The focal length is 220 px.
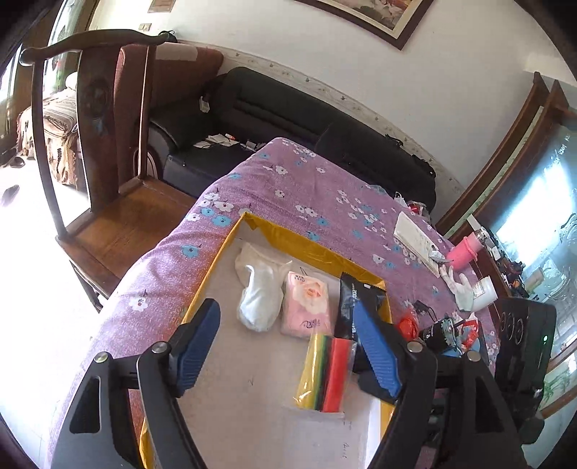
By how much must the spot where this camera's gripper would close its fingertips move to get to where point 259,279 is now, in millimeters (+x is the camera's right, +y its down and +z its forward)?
(-29, 4, 100)

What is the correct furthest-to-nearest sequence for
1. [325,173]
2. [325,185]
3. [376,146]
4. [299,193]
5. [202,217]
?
[376,146] → [325,173] → [325,185] → [299,193] → [202,217]

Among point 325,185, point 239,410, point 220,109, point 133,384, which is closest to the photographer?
point 133,384

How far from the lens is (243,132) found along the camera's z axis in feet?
4.29

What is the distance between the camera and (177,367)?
6.5cm

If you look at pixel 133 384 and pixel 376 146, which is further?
pixel 376 146

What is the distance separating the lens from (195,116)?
3.622 feet

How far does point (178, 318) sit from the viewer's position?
183 millimetres

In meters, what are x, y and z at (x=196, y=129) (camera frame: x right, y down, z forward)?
(-0.532, -0.661, 1.102)

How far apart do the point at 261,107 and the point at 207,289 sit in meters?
1.44

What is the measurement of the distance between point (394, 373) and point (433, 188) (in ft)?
6.13

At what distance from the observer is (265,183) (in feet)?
1.36

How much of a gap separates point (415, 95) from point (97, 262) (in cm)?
204.2

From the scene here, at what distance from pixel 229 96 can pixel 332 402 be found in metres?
1.61

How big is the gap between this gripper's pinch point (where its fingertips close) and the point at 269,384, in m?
0.12

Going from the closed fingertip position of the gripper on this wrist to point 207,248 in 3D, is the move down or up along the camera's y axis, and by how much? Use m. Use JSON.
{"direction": "up", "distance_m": 0.028}

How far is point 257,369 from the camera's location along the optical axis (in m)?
0.19

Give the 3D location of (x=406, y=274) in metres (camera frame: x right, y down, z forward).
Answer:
(0.260, 0.069, 0.432)

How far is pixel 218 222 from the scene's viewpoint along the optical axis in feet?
0.95

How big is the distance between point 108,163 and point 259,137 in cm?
103.6

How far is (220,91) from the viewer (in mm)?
1198

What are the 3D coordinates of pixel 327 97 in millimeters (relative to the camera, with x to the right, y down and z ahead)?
(298, -1079, 1376)

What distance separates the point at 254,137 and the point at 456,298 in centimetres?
137.7

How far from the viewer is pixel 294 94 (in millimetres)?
1278

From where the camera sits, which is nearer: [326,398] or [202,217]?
[326,398]

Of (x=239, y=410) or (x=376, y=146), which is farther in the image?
(x=376, y=146)

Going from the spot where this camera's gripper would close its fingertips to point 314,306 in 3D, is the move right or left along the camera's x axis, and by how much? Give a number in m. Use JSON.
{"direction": "right", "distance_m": 0.031}
